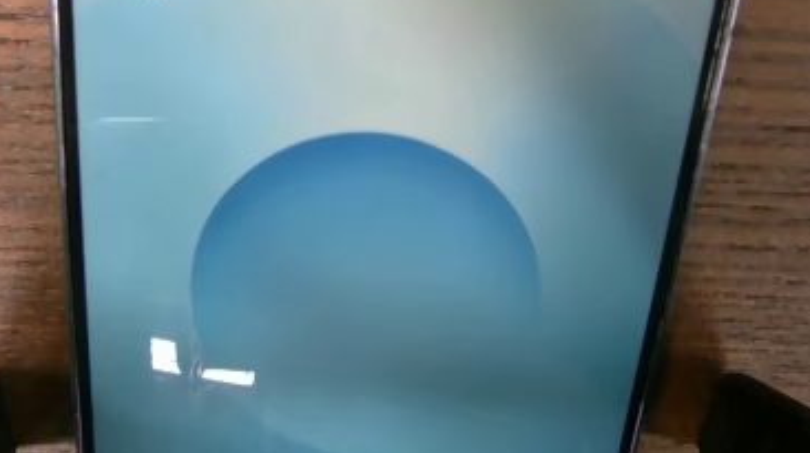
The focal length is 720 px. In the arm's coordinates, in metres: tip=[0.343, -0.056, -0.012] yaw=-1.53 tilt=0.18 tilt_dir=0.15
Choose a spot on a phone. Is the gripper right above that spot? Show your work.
Phone: pixel (392, 65)
Going straight down, the gripper lands at: (360, 411)
Error right in the picture ≈ 0.003 m
Error up in the picture ≈ 0.046 m
Picture right, in the arm's axes = (cos(yaw), sin(yaw)) = (cos(-1.53), sin(-1.53)) = (0.041, -0.999)
Picture up, in the arm's axes = (-sin(yaw), cos(yaw)) = (0.999, 0.041)
Move = error right × picture right + error up × picture up = 0.003 × (0.041, -0.999) + 0.046 × (0.999, 0.041) = (0.046, -0.001) m
New position = tip + move = (0.343, -0.056) + (0.046, -0.001) = (0.389, -0.057) m
Length of the move = √(0.046² + (-0.001)²) = 0.046 m
Lined up (within 0.02 m)? 0.046 ≥ 0.02, so no
